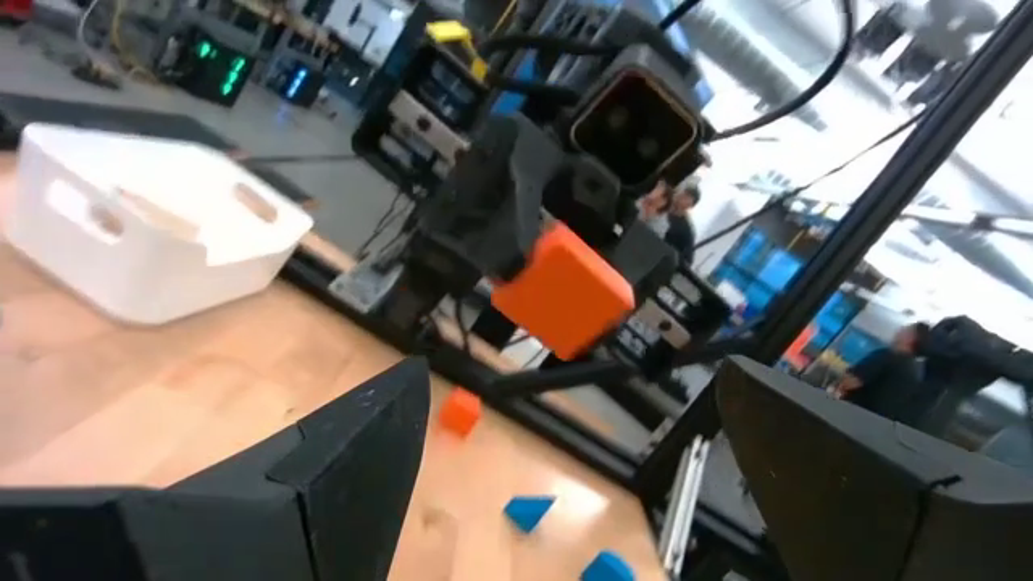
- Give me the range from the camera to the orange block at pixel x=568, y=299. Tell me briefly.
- The camera is separated from the orange block at pixel x=568, y=299 by 15.6 cm.
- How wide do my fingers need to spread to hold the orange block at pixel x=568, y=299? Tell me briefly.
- The real width of the orange block at pixel x=568, y=299 is roughly 3.1 cm.
